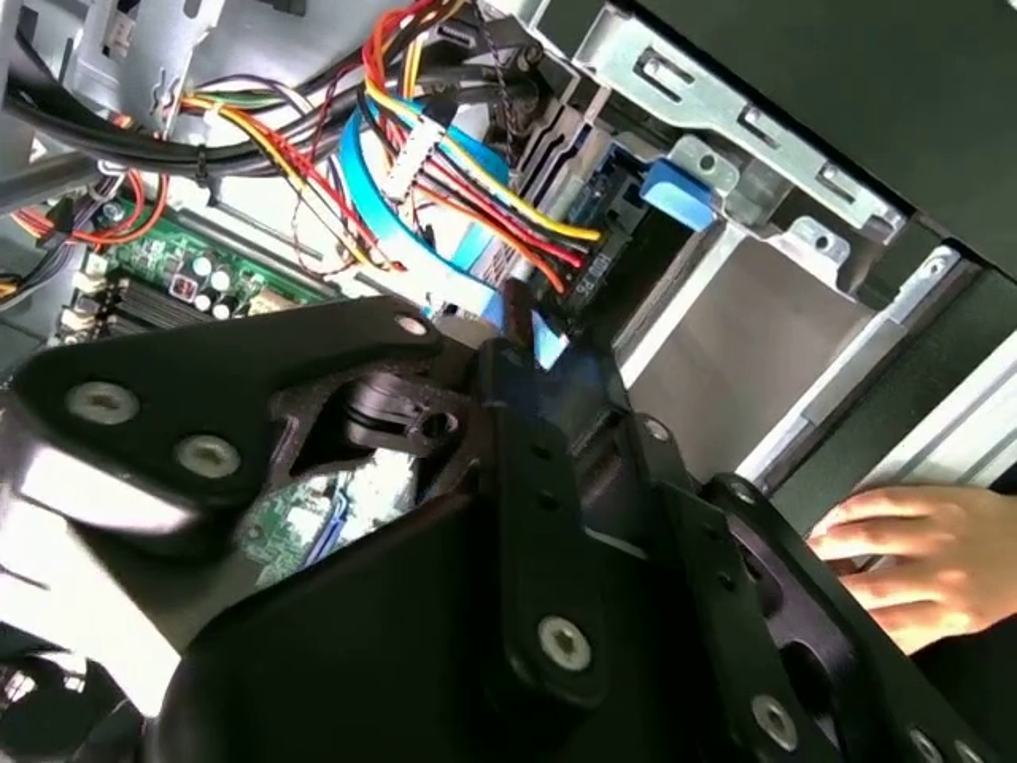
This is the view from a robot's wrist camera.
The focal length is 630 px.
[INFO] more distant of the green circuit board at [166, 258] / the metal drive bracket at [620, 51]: the green circuit board
